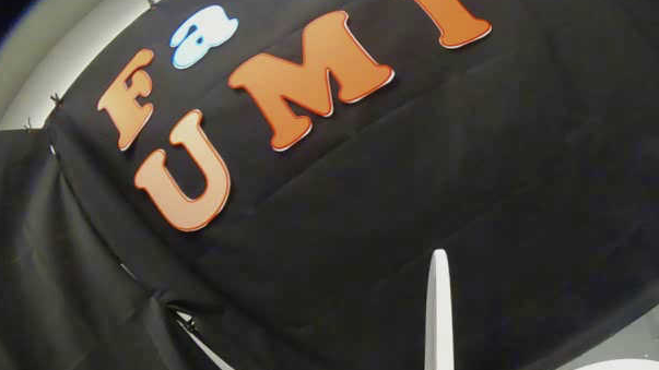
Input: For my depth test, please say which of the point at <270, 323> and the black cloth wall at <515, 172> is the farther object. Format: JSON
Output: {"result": "point at <270, 323>"}
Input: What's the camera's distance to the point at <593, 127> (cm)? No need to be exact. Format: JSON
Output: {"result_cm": 80}
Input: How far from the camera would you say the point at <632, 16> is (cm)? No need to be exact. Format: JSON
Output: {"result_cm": 71}
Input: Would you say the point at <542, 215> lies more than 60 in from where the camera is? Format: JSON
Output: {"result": false}
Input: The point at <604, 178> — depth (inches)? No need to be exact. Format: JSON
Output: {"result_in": 32}
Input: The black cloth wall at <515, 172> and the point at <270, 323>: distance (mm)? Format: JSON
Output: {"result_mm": 938}
